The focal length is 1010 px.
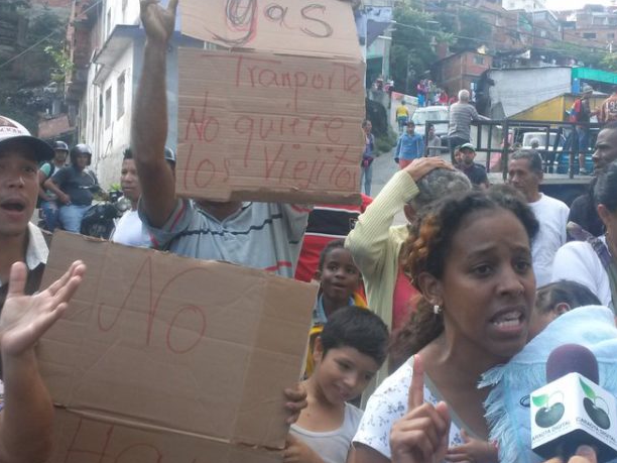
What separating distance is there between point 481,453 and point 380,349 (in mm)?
1450

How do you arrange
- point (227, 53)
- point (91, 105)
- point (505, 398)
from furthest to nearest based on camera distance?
point (91, 105) > point (227, 53) > point (505, 398)

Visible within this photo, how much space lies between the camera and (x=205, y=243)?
12.2ft

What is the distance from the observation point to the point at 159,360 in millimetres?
2825

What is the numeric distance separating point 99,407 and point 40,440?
11.7 inches

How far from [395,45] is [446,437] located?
59.7m

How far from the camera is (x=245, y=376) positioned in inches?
111

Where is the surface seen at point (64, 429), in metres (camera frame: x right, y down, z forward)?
(-0.67, 0.55, 2.82)

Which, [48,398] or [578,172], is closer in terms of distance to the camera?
[48,398]

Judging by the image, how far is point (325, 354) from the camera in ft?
12.2

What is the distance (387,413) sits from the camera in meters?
2.36

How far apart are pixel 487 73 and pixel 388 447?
37670 millimetres

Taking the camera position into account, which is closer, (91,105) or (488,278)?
(488,278)

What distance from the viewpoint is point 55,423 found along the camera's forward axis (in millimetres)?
2813

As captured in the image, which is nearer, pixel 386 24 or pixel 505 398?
pixel 505 398

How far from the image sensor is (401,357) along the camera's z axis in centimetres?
285

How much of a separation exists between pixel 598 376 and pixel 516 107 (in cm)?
4482

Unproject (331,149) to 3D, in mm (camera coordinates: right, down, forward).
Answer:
(76, -271, 3338)

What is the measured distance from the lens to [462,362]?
7.95 ft

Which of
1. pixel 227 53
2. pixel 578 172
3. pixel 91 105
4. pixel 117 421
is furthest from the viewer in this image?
pixel 91 105

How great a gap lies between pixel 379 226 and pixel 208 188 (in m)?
1.26

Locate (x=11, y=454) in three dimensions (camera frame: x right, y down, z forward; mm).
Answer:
(-732, 550, 2523)

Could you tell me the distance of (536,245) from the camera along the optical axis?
5.73 m
